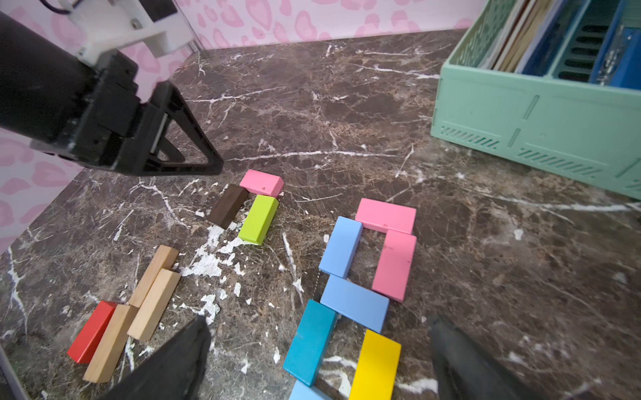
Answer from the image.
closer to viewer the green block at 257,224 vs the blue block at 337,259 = The blue block
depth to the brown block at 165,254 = 30.8 cm
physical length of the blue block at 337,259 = 6.0 cm
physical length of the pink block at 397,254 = 6.1 cm
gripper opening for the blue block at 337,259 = 3.1 cm
